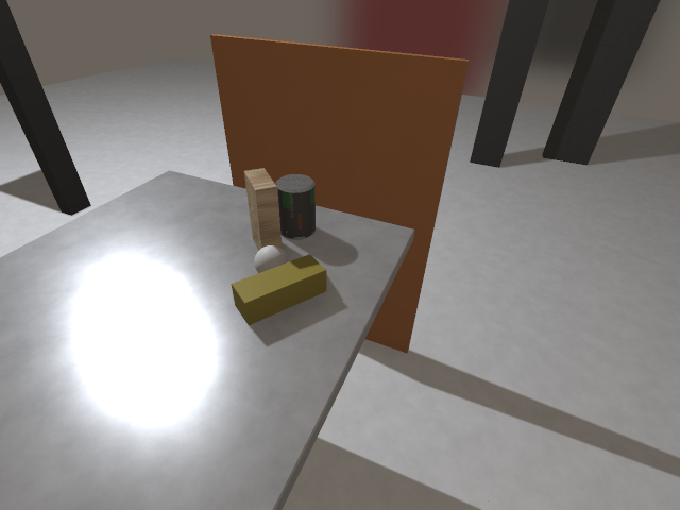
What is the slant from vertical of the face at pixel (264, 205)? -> About 0 degrees.
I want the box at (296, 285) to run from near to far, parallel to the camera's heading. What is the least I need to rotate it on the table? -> About 54 degrees.
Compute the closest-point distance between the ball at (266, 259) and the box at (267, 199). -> About 14 millimeters.
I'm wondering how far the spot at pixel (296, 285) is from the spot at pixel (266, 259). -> About 76 millimeters.
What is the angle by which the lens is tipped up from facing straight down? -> About 53 degrees.
